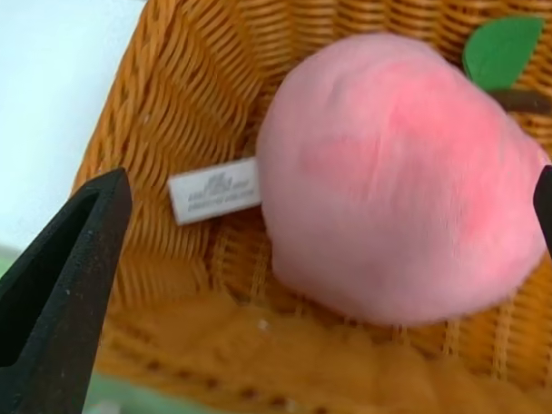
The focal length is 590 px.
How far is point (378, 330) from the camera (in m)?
0.275
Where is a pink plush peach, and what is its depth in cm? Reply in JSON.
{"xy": [393, 181], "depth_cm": 20.6}
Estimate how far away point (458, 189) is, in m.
0.202
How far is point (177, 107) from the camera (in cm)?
26.0
